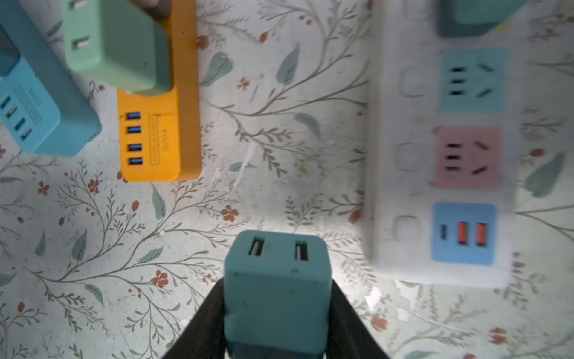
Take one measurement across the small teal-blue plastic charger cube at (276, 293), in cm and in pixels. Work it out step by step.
Real size ≈ 3.7 cm
Edge pixels: (224, 290), (330, 297)
Size in pixels = sqrt((330 - 224)^2 + (297 - 290)^2) = 106 px
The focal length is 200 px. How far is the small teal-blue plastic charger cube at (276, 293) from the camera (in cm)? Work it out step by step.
Distance from the camera = focal length * real size / size in pixels = 200 * 3.7 / 106 = 7.0 cm
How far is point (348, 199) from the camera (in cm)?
15.8
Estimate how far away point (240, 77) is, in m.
0.17
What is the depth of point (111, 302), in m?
0.19
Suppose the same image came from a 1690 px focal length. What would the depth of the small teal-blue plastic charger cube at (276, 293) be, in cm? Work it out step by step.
Distance from the camera = focal length * real size / size in pixels = 1690 * 3.7 / 106 = 59.0 cm
